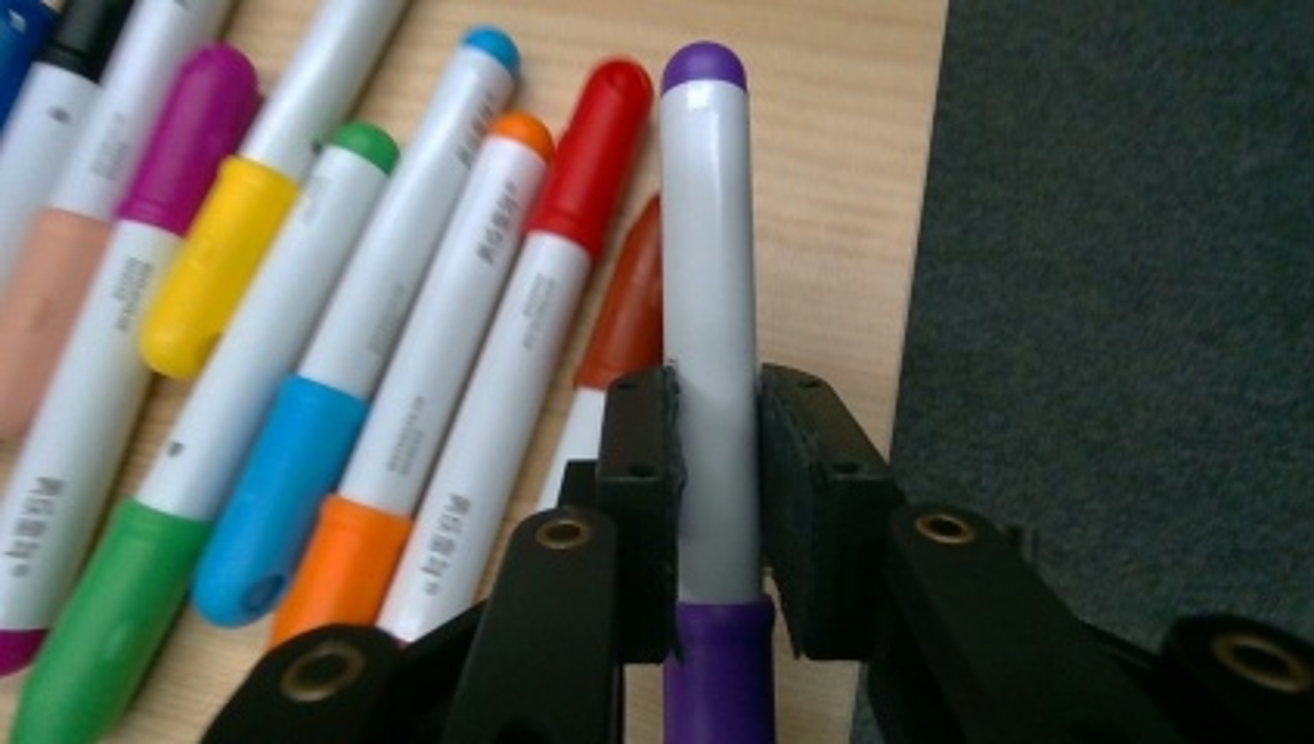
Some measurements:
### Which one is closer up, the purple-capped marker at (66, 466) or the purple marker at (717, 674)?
purple marker

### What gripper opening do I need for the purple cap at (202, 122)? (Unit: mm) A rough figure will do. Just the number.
16

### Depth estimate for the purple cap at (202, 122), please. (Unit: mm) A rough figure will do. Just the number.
148

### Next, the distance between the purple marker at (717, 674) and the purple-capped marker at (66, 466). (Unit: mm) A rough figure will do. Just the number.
130

